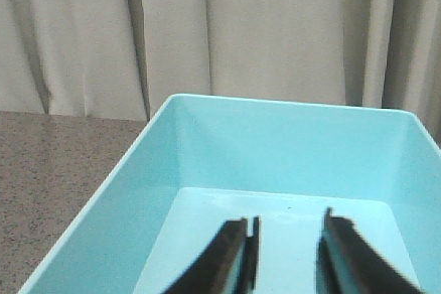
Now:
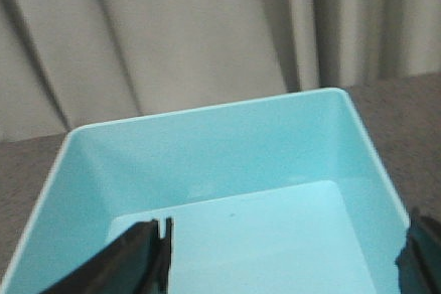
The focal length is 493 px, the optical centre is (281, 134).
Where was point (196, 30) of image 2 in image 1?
[285, 55]
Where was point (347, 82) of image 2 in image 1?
hidden
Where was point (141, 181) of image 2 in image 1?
[215, 159]
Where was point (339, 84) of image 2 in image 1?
hidden
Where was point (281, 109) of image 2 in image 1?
[356, 121]
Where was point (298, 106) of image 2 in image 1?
[369, 120]
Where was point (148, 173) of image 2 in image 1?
[223, 152]
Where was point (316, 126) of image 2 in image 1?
[383, 145]
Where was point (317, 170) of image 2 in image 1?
[373, 190]
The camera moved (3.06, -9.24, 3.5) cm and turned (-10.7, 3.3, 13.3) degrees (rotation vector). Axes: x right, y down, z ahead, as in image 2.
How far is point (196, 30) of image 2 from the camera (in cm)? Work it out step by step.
Same point in image 1: (285, 55)
Lens distortion: small
Without the rotation = (285, 55) rotated by (10.7, -3.3, -13.3) degrees = (226, -38)
Shift in y = -38 - 30 = -68 px
Pixels from centre = -38 - 134 = -172 px
Depth = (focal length * move down - pixels from centre * move ahead) / shift = (493 * (-9.24) - (-172) * 3.5) / (-68) = (-4555.32 - (-602)) / (-68) = -3953.32 / (-68) = 58.1 cm
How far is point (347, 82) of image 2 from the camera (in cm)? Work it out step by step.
Same point in image 1: hidden, so can't triangulate
Depth by eye: about 65.0 cm
